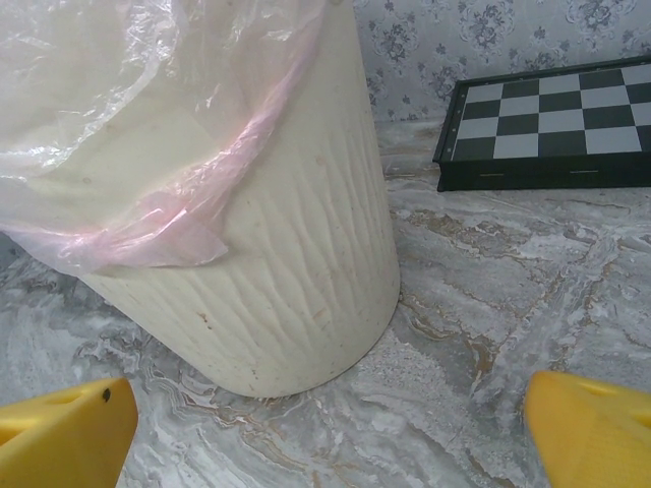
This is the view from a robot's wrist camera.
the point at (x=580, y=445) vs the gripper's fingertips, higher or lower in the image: Lower
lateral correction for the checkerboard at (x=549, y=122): Right
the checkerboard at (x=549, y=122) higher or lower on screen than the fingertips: Higher
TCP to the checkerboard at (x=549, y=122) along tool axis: 34.9 cm
